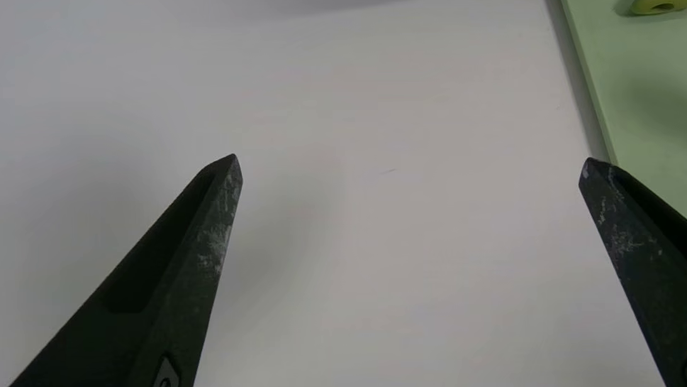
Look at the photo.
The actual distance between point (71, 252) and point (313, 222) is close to 6.3 in.
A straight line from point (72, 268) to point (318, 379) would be 7.0 in long.
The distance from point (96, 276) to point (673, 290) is 12.6 in.
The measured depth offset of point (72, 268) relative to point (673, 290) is 9.1 in.
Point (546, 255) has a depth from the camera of 11.3 in.
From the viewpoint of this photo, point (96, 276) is 12.2 in away.
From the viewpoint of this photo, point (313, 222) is 12.0 in away.
